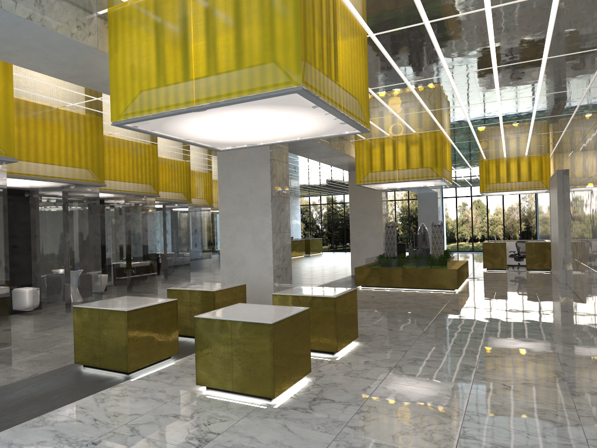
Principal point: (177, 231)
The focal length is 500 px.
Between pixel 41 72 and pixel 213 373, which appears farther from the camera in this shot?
pixel 41 72

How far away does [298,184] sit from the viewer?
37909mm

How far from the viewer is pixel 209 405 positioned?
698cm

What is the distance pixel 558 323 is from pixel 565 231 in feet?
32.9

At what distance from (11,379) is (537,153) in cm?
2686

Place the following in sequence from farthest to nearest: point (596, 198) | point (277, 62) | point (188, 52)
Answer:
point (596, 198) → point (188, 52) → point (277, 62)

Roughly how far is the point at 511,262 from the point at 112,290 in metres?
23.2

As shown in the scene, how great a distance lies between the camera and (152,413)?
674 cm

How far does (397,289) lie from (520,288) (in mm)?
4369

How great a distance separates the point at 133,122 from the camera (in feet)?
24.7

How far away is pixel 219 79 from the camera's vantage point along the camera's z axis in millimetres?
6637

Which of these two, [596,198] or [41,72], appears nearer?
[41,72]

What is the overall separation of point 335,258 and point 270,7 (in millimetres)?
36264

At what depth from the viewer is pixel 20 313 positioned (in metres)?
15.8

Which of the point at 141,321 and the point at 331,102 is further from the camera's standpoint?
the point at 141,321

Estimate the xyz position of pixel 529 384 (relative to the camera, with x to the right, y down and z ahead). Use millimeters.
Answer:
(5315, 2318, 7536)

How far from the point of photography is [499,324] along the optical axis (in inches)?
479

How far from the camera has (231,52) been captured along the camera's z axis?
6.53 meters

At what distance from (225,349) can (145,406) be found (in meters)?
1.41

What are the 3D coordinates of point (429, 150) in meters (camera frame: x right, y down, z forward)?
(9.27, -2.99, 18.29)

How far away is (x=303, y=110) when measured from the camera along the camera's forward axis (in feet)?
23.5

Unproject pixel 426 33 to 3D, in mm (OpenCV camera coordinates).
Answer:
(4485, -3557, 8941)

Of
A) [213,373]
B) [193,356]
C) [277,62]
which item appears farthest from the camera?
[193,356]
